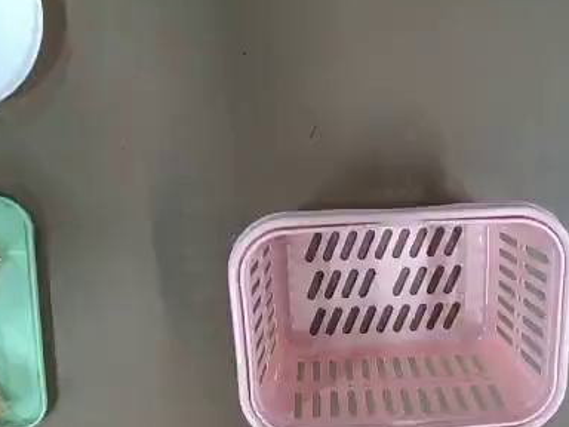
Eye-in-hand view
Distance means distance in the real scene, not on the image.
| pixel (x=60, y=128) to pixel (x=463, y=267) straight line | 43.6 centimeters |
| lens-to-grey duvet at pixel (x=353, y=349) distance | can't see any grey duvet |
| the small pink basket at pixel (x=405, y=322) distance from viewpoint | 60.5 centimeters |
